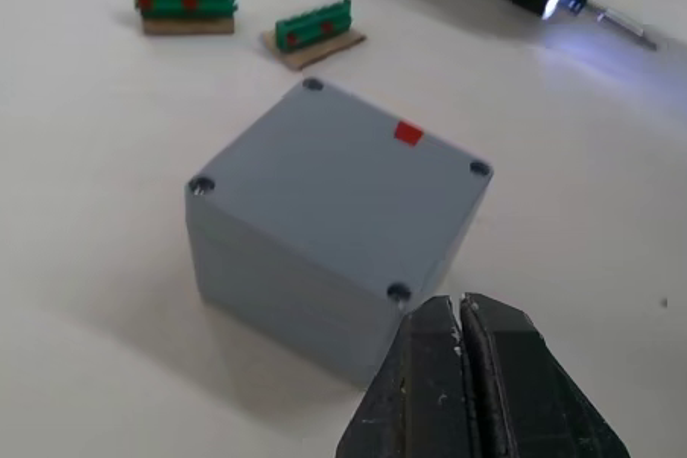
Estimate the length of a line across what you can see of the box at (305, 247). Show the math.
Real span ~ 8.5 cm
Endpoints: (260, 328), (381, 112)
Apparent span = sqrt((381 - 260)**2 + (328 - 112)**2) = 248 px
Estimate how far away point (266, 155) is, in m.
0.184
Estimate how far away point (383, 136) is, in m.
0.202
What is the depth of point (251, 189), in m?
0.175
